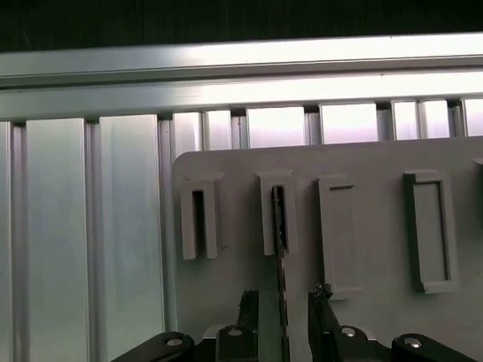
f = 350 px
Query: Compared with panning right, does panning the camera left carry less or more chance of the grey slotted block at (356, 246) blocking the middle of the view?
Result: Less.
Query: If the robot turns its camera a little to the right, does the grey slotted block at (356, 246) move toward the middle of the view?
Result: Yes.
